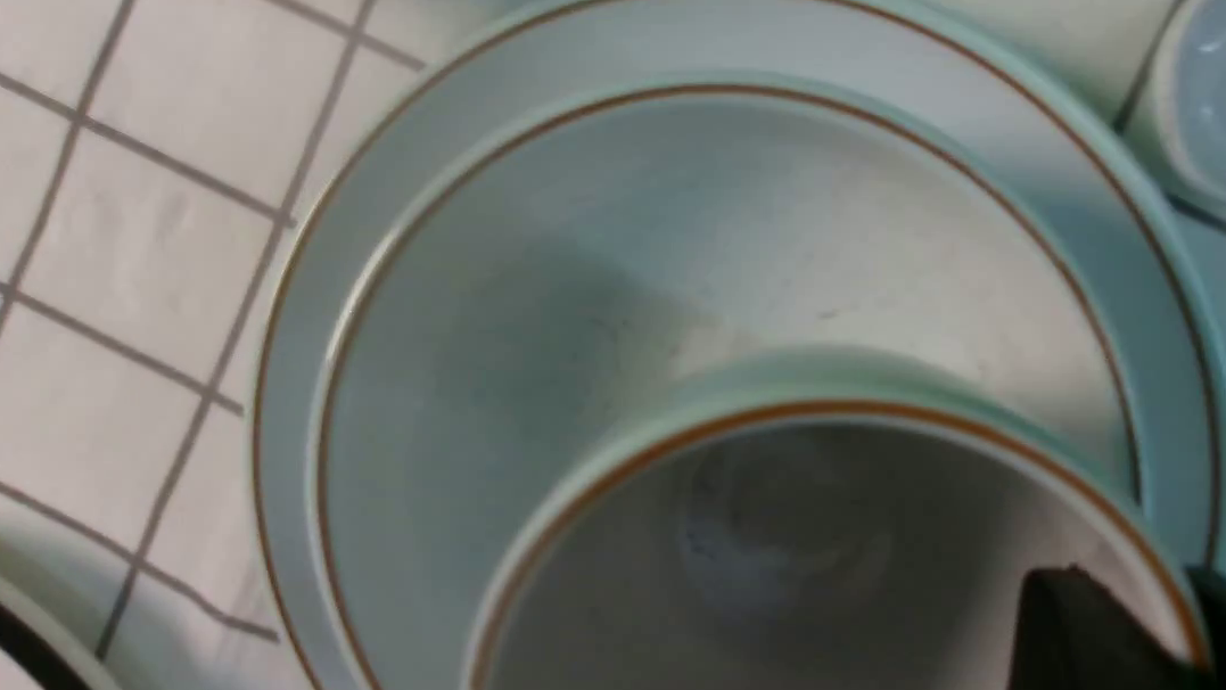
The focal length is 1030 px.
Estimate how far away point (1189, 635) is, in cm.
9.5
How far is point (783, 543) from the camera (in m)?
0.19
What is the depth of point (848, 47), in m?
0.19
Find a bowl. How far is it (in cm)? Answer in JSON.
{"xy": [677, 236], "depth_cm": 20.4}
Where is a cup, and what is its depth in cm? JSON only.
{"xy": [791, 589], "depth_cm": 18.6}
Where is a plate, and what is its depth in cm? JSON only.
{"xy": [791, 32], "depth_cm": 19.3}
